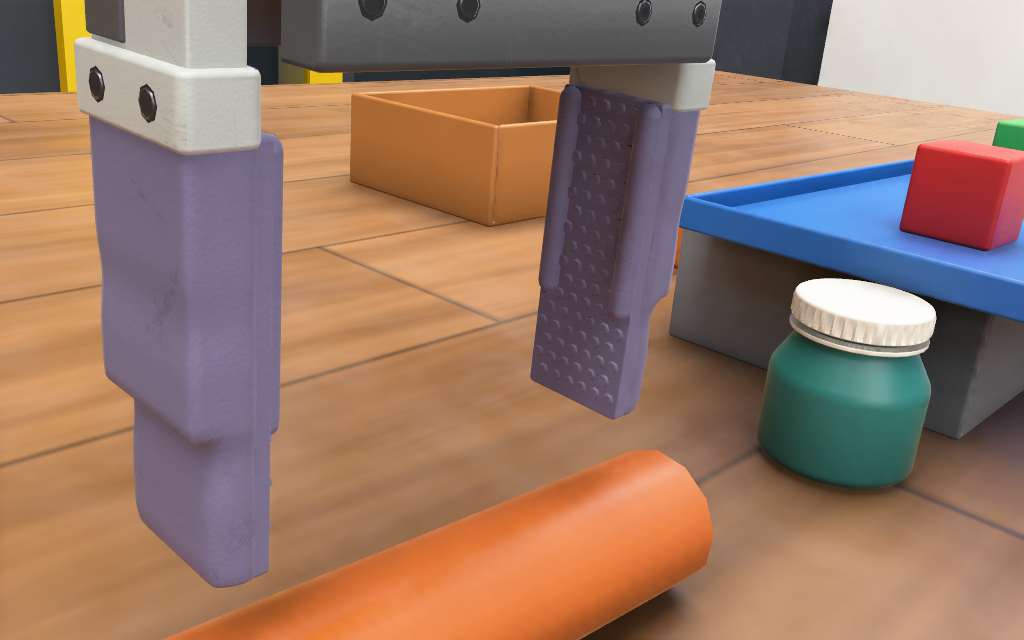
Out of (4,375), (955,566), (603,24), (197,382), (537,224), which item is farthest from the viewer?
(537,224)

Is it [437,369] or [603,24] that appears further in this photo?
[437,369]

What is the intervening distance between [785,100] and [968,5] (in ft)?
1.89

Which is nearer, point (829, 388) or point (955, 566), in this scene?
point (955, 566)

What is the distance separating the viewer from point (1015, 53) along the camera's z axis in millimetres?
1669

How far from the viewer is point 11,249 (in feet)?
1.57

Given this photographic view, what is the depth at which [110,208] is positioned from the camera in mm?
146

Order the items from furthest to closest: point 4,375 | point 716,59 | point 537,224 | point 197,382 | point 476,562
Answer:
point 716,59 → point 537,224 → point 4,375 → point 476,562 → point 197,382

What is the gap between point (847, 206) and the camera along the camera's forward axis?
0.43 meters

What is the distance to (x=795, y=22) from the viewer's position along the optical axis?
2378 millimetres

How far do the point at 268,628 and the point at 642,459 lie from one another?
10.7cm

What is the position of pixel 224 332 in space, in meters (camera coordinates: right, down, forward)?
(-0.042, 0.002, 0.141)

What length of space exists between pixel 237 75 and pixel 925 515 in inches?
10.14

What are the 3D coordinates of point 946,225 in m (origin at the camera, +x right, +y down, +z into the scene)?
(0.170, -0.037, 0.378)

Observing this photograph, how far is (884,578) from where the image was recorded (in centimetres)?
26.8

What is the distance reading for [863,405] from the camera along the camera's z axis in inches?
11.82

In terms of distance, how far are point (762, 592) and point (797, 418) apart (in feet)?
0.24

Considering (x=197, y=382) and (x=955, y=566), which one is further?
(x=955, y=566)

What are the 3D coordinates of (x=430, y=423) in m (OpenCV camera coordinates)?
(-0.028, 0.036, 0.336)

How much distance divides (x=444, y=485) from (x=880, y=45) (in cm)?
178.1

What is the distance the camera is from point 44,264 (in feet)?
1.52

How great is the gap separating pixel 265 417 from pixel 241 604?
0.338 feet

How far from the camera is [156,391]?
14.8 cm
